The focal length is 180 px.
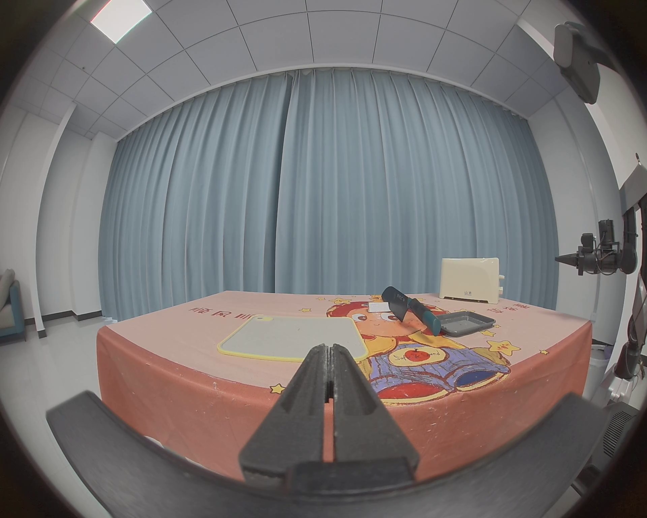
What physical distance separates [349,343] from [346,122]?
1600 millimetres

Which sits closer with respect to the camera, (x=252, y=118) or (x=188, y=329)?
(x=188, y=329)

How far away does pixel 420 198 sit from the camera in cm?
117.3

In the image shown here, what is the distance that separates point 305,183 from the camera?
1.217 metres

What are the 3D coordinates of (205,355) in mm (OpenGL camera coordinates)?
(-185, -152, -221)

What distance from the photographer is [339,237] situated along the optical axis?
120.9 centimetres

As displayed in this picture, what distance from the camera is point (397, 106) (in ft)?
3.898

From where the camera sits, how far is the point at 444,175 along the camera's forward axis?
1166 millimetres

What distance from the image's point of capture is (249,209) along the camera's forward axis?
1.245 meters

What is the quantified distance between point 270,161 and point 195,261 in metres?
1.047

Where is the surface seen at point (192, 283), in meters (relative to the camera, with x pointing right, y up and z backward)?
(-1.145, -0.210, -1.306)

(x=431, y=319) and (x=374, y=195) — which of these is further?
(x=374, y=195)

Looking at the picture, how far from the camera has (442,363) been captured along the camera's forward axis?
203 mm

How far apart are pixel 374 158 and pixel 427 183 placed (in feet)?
1.508

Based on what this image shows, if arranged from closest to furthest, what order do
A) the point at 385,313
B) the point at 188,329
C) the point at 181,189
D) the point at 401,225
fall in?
the point at 188,329 → the point at 385,313 → the point at 401,225 → the point at 181,189

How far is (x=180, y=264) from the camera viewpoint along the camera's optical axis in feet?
4.302

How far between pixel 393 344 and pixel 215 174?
171.7cm

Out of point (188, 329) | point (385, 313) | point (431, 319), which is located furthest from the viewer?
point (385, 313)

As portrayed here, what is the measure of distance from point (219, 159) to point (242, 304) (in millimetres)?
1439

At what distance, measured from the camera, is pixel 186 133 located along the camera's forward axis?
1.334 meters

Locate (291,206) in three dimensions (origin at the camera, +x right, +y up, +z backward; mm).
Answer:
(-229, 387, -1240)

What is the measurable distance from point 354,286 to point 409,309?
33.26 inches
